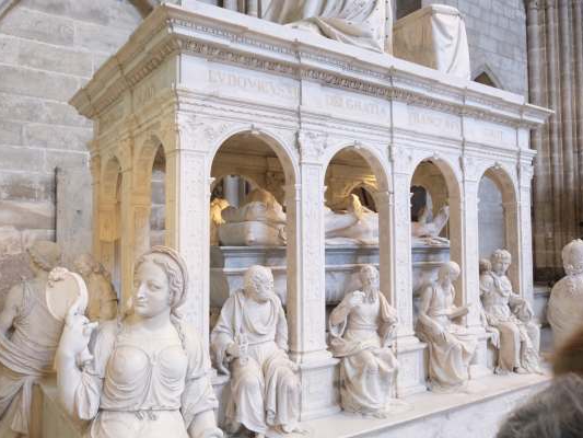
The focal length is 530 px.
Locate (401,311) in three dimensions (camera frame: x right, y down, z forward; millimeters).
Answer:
(1008, 843, 4855)

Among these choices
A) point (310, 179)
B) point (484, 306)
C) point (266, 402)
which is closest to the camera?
point (266, 402)

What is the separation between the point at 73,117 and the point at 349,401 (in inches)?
194

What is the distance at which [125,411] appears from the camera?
2.67 meters

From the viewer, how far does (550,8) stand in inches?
475

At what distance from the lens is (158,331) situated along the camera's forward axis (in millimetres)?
2796

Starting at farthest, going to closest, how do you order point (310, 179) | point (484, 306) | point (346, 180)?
point (346, 180), point (484, 306), point (310, 179)

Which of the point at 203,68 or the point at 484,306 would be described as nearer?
the point at 203,68

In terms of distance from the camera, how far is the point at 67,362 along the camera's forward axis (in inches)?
104

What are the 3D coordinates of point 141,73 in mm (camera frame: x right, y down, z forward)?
(-1202, -1163, 4253)

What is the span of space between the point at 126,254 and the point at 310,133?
6.29 feet

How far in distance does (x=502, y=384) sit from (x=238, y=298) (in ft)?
9.30

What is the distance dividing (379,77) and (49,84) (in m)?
4.24

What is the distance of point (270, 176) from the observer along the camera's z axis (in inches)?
253

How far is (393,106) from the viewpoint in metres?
4.94

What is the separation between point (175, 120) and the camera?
3.74 m

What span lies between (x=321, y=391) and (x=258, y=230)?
5.16 feet

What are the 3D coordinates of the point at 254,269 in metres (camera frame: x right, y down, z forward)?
(-0.27, 0.37, 3.86)

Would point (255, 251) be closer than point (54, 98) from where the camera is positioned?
Yes

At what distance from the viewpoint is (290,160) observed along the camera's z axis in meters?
4.33

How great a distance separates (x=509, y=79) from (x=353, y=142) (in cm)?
861

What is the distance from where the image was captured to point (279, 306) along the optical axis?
13.2 feet

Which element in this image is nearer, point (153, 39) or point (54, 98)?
point (153, 39)
